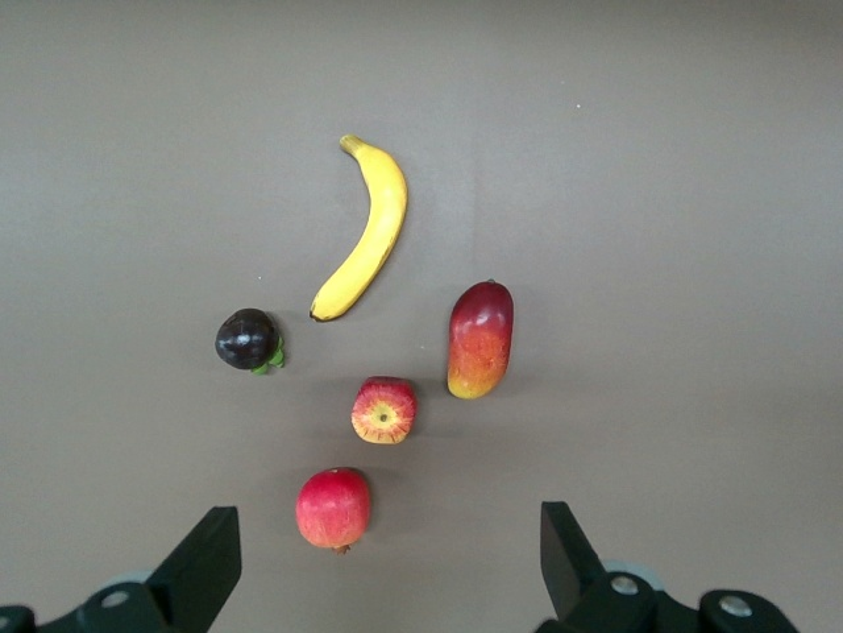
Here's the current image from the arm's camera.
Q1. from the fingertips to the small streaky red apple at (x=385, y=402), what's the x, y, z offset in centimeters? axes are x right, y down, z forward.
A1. (-2.9, 1.6, 33.1)

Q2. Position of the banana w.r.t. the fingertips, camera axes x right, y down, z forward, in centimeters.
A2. (-5.8, -11.0, 34.2)

